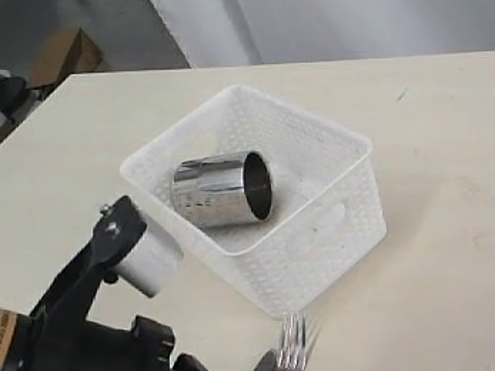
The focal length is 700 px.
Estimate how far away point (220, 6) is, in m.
1.131
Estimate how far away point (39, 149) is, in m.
0.933
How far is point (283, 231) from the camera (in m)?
0.499
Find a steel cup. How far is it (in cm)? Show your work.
Pixel: (221, 193)
Opposite edges: (215, 157), (226, 228)
Size in the image = sqrt((226 - 215)**2 + (228 - 157)**2) = 72 px
Physical size ~ 6.4 cm
Distance from the camera = focal length * physical size / size in the image = 700 * 6.4 / 72 = 62.2 cm
